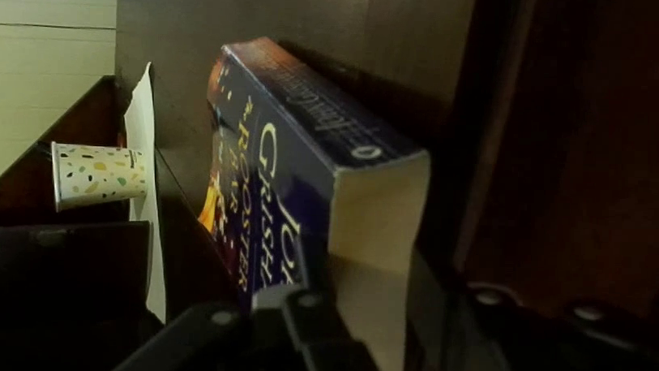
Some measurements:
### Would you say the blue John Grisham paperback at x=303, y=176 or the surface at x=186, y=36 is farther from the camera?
My answer is the surface at x=186, y=36.

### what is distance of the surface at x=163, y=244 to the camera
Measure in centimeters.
Approximately 65.2 centimeters.

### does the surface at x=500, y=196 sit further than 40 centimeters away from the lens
nope

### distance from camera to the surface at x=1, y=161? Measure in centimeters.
That's 140.2 centimeters.

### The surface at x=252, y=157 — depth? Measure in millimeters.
About 231 millimeters from the camera.

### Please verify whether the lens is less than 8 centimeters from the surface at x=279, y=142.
nope

